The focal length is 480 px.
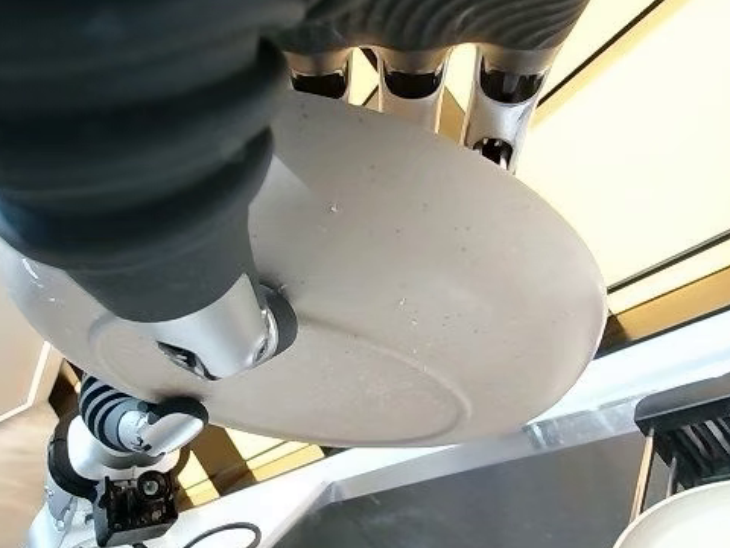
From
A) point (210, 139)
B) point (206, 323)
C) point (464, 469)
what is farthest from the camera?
point (464, 469)

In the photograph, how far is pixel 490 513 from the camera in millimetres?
522

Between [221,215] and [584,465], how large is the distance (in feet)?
1.605

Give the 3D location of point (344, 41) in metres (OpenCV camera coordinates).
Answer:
(-0.004, -0.044, 0.095)

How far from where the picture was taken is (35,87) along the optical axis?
0.156 feet

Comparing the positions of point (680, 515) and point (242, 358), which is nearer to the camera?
point (242, 358)

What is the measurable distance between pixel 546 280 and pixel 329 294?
6.0 centimetres

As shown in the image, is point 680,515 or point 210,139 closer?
point 210,139

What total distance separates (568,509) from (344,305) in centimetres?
45.6

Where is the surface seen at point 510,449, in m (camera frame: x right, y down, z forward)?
(0.147, 0.179, 0.488)

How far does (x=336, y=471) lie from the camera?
25.15 inches

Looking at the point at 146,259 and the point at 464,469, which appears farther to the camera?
the point at 464,469

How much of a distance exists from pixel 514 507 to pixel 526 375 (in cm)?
41.1

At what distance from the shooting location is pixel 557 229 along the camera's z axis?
0.124 meters

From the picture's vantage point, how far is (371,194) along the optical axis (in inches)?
4.47

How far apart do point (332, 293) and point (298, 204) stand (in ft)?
0.104

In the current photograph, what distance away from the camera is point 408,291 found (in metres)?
0.137

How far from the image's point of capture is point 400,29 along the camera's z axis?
8.9 cm

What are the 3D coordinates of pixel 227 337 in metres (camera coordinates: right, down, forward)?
(-0.027, 0.013, 0.093)

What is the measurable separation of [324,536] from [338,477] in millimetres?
74

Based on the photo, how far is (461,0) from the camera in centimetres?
8.3

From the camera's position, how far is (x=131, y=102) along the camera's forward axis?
51 mm

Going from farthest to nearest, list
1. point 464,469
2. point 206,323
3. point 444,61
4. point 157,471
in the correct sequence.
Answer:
point 464,469, point 157,471, point 444,61, point 206,323
